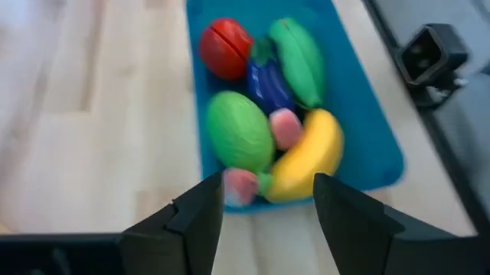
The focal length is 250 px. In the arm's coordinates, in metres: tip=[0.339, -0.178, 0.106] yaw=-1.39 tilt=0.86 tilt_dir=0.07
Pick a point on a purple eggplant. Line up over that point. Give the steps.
Purple eggplant: at (269, 91)
Spot straight below the gripper: (243, 226)
Gap right in the image ≈ 0.015 m
Gap up in the image ≈ 0.101 m
Image right, in the arm's axes = (cos(yaw), sin(yaw)) = (cos(-1.39), sin(-1.39)) = (0.180, -0.984)
Image up, in the arm's axes = (-sin(yaw), cos(yaw)) = (0.984, 0.180)
Move = gap right · image right + gap up · image up = 0.015 · (0.180, -0.984) + 0.101 · (0.984, 0.180) = (0.102, 0.003) m
Target = tip + move = (0.339, -0.178) + (0.102, 0.003) = (0.441, -0.175) m
Distance to move = √(0.102² + 0.003²) = 0.102 m
Already lined up (within 0.02 m)? 0.102 ≥ 0.02, so no
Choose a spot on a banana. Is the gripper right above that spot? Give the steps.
Banana: at (314, 156)
Spot straight below the gripper: (243, 226)
Gap right in the image ≈ 0.048 m
Gap up in the image ≈ 0.043 m
Image right, in the arm's axes = (cos(yaw), sin(yaw)) = (cos(-1.39), sin(-1.39)) = (0.180, -0.984)
Image up, in the arm's axes = (-sin(yaw), cos(yaw)) = (0.984, 0.180)
Move = gap right · image right + gap up · image up = 0.048 · (0.180, -0.984) + 0.043 · (0.984, 0.180) = (0.051, -0.039) m
Target = tip + move = (0.339, -0.178) + (0.051, -0.039) = (0.390, -0.217) m
Distance to move = √(0.051² + (-0.039)²) = 0.064 m
Lined up (within 0.02 m)? 0.064 ≥ 0.02, so no
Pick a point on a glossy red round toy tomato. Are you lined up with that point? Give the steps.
Glossy red round toy tomato: at (225, 43)
Spot straight below the gripper: (243, 226)
Gap right in the image ≈ -0.024 m
Gap up in the image ≈ 0.137 m
Image right, in the arm's axes = (cos(yaw), sin(yaw)) = (cos(-1.39), sin(-1.39)) = (0.180, -0.984)
Image up, in the arm's axes = (-sin(yaw), cos(yaw)) = (0.984, 0.180)
Move = gap right · image right + gap up · image up = -0.024 · (0.180, -0.984) + 0.137 · (0.984, 0.180) = (0.130, 0.048) m
Target = tip + move = (0.339, -0.178) + (0.130, 0.048) = (0.469, -0.130) m
Distance to move = √(0.130² + 0.048²) = 0.139 m
Lined up (within 0.02 m)? 0.139 ≥ 0.02, so no
